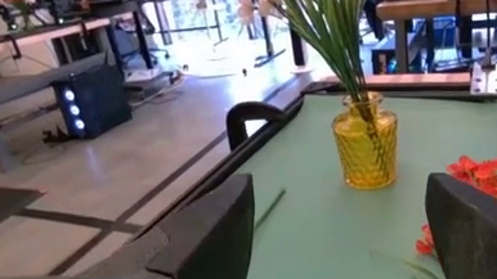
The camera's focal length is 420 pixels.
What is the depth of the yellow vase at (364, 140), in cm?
47.9
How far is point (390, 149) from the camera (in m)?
0.47
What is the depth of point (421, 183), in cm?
46.7
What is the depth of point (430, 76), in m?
0.80
